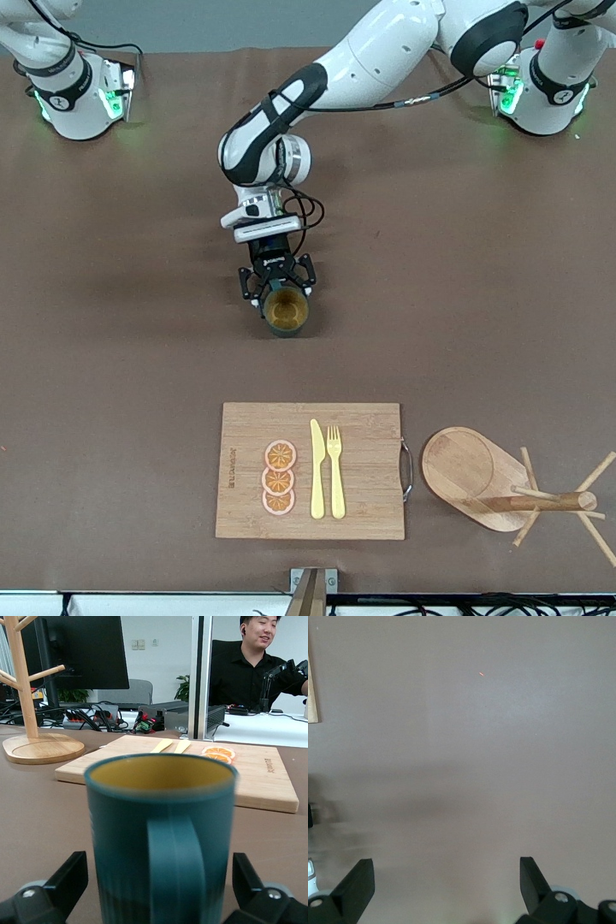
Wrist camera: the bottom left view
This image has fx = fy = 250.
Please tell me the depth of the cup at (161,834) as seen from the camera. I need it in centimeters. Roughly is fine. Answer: 9 cm.
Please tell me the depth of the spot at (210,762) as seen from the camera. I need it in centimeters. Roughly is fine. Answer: 15 cm.
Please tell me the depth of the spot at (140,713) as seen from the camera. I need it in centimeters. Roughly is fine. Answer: 73 cm.
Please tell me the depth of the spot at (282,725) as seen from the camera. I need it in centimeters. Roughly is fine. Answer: 85 cm.
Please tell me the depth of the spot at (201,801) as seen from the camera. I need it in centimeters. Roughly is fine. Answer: 10 cm.
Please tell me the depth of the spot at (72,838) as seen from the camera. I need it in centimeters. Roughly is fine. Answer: 24 cm.
